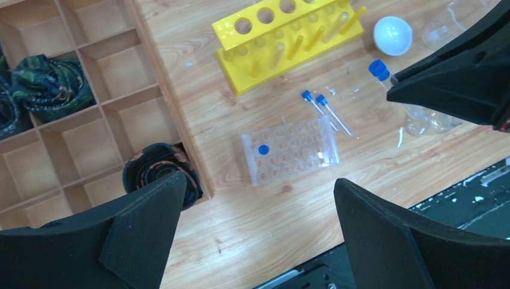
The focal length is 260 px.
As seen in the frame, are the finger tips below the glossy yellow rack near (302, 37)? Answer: Yes
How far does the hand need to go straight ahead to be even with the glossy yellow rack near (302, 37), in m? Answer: Around 0.249m
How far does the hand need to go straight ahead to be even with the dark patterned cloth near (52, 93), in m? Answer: Around 0.170m
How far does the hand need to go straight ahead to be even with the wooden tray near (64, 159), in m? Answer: Around 0.132m
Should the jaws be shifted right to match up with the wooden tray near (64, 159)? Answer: No
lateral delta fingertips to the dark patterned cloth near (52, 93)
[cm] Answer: 26.0cm left
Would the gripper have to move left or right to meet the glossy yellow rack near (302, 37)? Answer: Right
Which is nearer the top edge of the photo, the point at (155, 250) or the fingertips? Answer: The fingertips
